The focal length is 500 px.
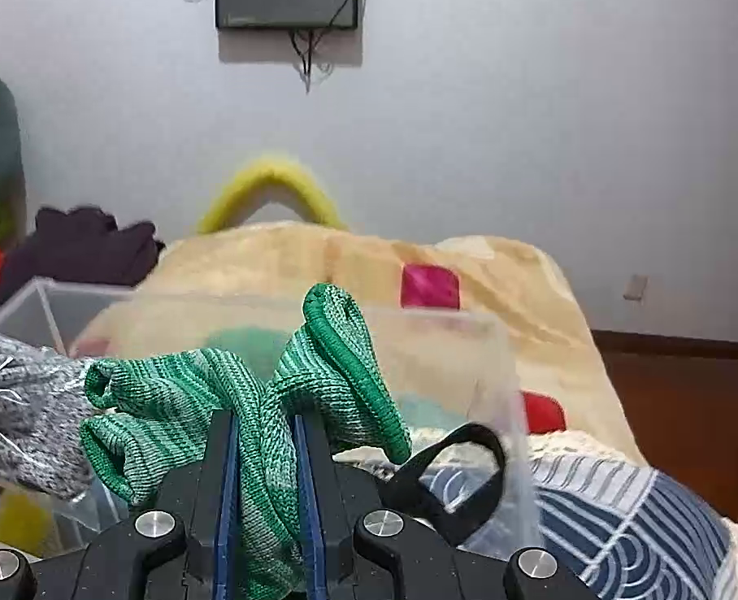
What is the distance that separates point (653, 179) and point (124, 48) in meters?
1.704

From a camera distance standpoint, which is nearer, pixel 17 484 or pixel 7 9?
pixel 17 484

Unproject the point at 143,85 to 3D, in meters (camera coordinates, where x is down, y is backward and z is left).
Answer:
(-0.658, -1.309, 0.651)

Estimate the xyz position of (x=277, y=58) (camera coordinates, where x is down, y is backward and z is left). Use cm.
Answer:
(-68.6, -129.3, 23.2)

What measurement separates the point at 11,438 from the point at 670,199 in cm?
179.8

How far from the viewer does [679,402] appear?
149.1cm

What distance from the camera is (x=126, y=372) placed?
114 mm

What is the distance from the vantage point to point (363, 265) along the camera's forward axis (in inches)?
27.80

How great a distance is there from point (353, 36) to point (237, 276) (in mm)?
939

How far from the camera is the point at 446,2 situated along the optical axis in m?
1.218

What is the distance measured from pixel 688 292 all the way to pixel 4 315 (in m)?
1.985

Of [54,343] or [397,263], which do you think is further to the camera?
[397,263]

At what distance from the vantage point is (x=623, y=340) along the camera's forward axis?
1688 mm

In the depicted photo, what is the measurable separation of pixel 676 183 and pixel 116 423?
69.88 inches

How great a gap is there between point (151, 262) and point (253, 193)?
2.360 ft

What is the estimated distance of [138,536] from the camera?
0.066 metres

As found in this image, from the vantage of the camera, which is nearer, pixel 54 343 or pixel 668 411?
pixel 54 343

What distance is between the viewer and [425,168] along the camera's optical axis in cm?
144.3

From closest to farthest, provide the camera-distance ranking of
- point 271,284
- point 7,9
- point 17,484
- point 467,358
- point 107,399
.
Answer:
point 107,399, point 17,484, point 467,358, point 271,284, point 7,9

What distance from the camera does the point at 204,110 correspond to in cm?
135.6

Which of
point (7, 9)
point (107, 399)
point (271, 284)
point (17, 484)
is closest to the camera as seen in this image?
point (107, 399)

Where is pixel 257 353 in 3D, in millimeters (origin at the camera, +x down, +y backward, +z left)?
(25, -232, 52)

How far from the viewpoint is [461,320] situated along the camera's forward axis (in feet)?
0.745
